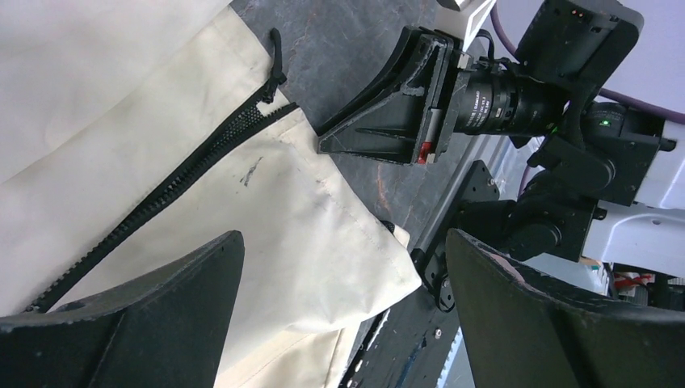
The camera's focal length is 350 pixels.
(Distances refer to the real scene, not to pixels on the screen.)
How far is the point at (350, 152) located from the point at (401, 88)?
6.5cm
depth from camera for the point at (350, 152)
28.4cm
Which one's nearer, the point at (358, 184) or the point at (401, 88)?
the point at (401, 88)
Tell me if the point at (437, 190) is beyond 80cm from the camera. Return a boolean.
false
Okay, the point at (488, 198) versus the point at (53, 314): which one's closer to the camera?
the point at (53, 314)
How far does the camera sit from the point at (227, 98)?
25.3cm
